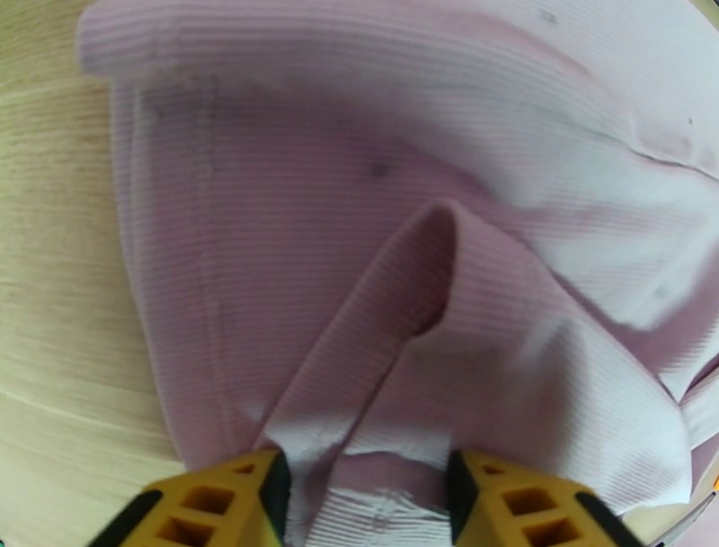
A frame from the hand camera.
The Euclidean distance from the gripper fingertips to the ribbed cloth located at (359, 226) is 0.061 m.
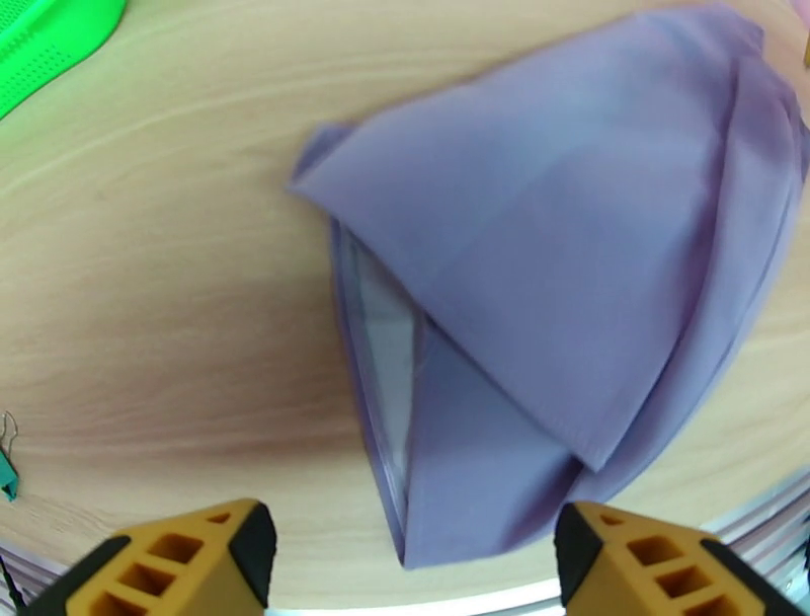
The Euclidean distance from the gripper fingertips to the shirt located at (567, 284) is 0.131 m.
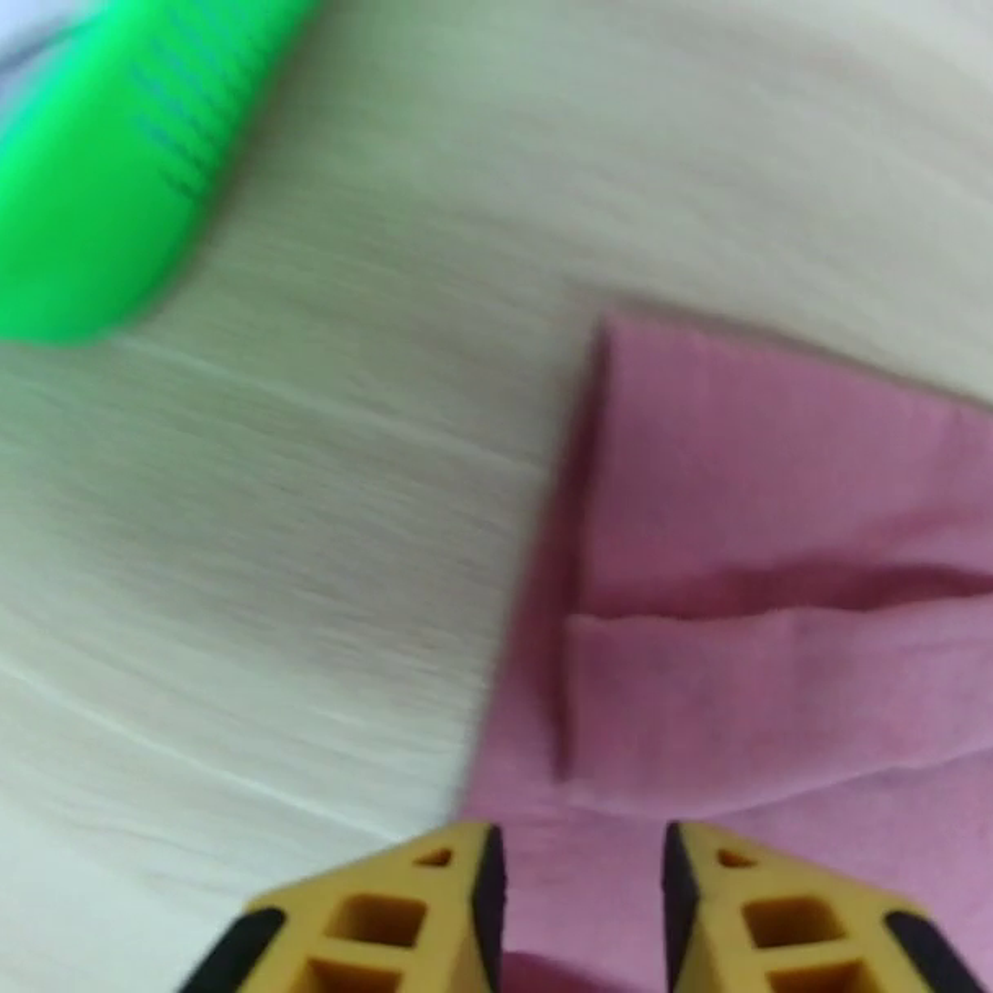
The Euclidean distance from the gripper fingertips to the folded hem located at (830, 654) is 0.088 m.
